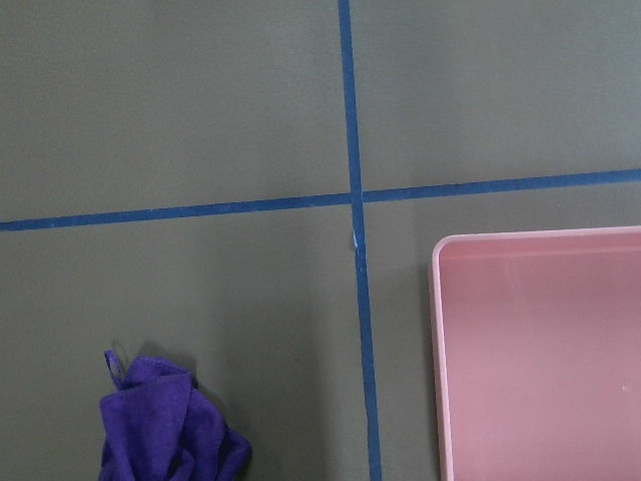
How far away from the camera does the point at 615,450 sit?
371 mm

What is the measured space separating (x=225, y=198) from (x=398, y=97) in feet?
0.598

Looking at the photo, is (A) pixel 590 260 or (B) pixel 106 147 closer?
(A) pixel 590 260

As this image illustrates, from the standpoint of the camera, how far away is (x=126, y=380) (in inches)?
15.93

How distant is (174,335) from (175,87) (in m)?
0.233

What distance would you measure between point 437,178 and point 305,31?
0.606 ft

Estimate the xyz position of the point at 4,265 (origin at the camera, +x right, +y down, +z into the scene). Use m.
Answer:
(-0.307, 0.025, 0.446)

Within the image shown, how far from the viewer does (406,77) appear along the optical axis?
420mm

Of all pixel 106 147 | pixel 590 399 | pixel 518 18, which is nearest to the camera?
pixel 590 399

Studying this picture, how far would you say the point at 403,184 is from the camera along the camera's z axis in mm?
413

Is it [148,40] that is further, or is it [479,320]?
[148,40]

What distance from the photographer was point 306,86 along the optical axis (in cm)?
42.9

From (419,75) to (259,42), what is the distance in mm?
152

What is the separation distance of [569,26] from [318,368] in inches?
14.74

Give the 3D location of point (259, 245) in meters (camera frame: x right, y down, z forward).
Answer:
(-0.056, 0.005, 0.422)

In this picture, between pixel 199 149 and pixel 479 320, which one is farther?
pixel 199 149

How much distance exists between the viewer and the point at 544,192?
39.9 cm

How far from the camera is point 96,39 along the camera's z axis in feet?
1.495

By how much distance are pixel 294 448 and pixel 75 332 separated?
0.755 ft

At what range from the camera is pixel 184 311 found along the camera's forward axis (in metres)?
0.425

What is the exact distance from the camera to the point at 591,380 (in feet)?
1.239

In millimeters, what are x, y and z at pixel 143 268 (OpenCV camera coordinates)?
(-166, 27, 432)

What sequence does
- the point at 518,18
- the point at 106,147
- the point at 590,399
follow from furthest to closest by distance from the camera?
the point at 106,147
the point at 518,18
the point at 590,399
